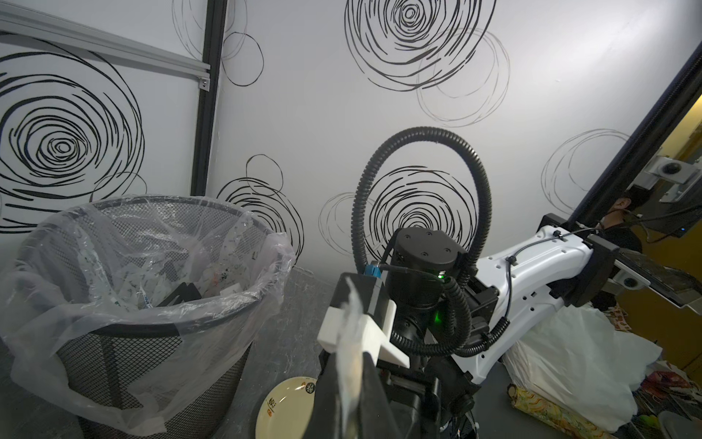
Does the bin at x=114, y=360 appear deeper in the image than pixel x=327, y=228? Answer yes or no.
no

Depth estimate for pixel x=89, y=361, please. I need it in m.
0.205 meters

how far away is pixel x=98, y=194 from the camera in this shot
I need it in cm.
51.7 centimeters

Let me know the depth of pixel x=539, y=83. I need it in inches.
21.7 inches

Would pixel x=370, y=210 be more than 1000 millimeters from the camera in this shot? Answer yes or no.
no

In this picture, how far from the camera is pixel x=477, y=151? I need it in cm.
61.6 centimeters

